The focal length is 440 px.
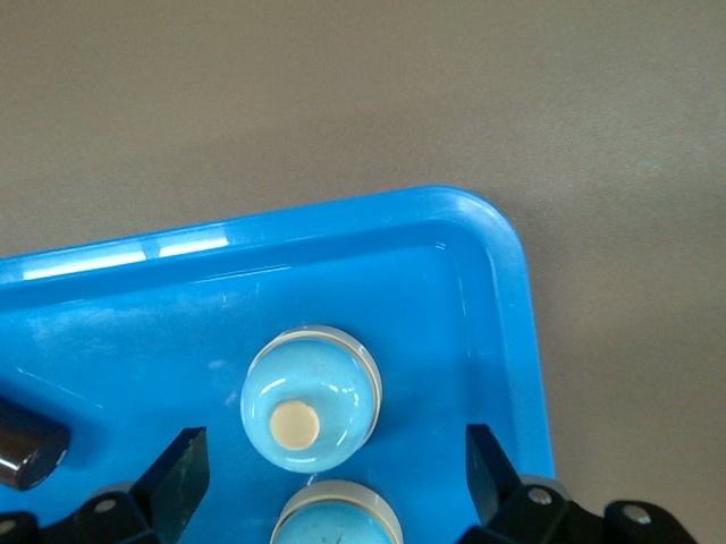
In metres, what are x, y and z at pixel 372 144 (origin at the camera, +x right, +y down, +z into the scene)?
(0.003, -0.061, 0.207)

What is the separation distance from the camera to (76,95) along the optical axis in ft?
0.718

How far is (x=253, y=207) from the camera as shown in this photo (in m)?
0.214

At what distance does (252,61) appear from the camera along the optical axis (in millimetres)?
209

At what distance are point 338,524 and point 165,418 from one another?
0.335 ft

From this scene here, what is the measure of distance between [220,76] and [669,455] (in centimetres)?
27.8

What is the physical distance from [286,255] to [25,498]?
19.7 centimetres

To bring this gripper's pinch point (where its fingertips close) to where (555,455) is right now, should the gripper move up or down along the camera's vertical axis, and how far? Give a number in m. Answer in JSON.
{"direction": "down", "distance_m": 0.027}

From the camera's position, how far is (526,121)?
0.199 metres

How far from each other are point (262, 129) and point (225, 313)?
0.299 ft

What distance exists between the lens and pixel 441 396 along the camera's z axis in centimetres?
20.7

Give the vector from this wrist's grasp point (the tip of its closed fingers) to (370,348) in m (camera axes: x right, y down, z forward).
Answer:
(0.013, -0.024, 0.046)

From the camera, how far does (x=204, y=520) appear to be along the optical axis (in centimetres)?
22.4

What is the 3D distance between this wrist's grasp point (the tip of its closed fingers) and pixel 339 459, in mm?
27

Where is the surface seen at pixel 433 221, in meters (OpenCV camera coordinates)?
(0.027, -0.021, 0.176)

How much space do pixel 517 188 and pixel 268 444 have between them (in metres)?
0.156

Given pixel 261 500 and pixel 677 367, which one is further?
pixel 261 500

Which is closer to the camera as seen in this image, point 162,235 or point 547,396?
point 162,235

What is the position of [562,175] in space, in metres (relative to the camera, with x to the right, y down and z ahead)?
(0.089, -0.045, 0.199)

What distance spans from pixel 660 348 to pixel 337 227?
158 millimetres

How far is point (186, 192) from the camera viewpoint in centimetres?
21.7

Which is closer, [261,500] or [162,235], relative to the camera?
[162,235]

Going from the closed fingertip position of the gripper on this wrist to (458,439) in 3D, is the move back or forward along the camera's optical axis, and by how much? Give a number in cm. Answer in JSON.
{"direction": "forward", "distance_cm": 4.4}

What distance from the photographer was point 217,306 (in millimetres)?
215

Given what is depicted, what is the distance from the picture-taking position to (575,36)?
0.640 feet
